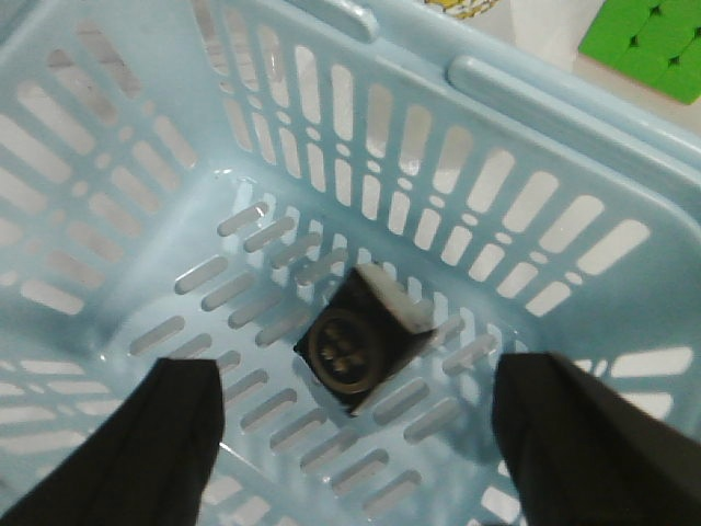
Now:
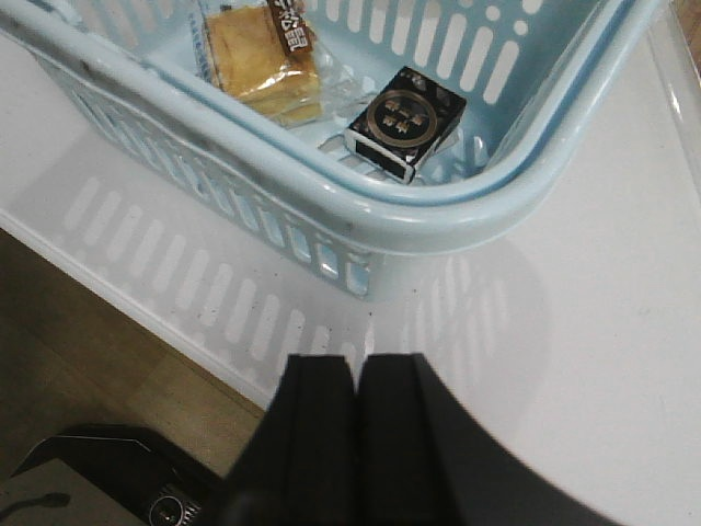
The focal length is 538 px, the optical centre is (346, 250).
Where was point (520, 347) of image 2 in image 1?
out of view
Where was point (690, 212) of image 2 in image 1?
out of view
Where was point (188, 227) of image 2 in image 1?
hidden
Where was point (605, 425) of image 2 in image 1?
out of view
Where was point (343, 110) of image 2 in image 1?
hidden
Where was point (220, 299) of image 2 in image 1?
out of view
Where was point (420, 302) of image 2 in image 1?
out of view
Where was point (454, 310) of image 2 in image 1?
out of view
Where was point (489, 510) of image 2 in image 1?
on the gripper
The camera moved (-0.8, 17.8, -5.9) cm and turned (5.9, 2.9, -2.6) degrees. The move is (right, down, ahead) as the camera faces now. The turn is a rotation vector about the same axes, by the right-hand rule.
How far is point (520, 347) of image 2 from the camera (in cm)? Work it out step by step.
Same point in image 1: out of view, so can't triangulate
Depth by eye ≈ 34.0 cm
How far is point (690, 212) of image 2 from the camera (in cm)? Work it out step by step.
Same point in image 1: out of view, so can't triangulate
Depth by eye ≈ 38.3 cm
